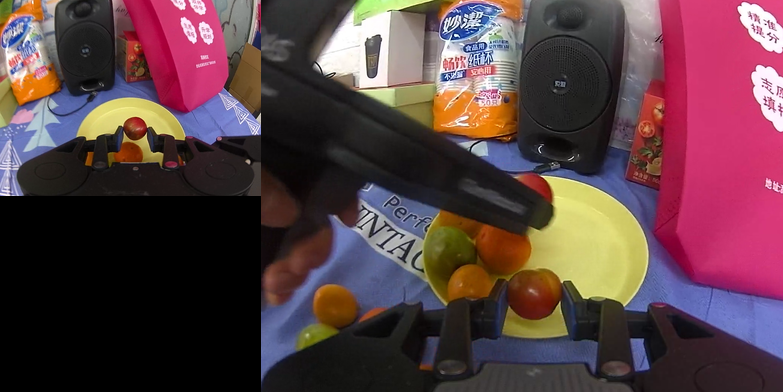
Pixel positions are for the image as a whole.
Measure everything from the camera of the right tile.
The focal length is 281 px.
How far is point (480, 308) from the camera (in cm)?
9.8
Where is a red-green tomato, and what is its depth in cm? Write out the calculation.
Location: (535, 294)
Edges: (533, 269), (536, 320)
Span in the image = √((536 − 533)² + (320 − 269)²) = 51 px
Real span ≈ 2.4 cm
Depth = focal length × real span ÷ span in the image = 281 × 2.4 ÷ 51 = 13.2 cm
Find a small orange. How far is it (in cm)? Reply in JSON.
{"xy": [470, 282], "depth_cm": 17.5}
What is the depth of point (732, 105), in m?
0.18
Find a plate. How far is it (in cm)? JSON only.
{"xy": [605, 240], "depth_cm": 24.5}
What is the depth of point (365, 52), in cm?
39.5
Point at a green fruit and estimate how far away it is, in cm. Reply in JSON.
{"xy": [449, 250], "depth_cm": 19.4}
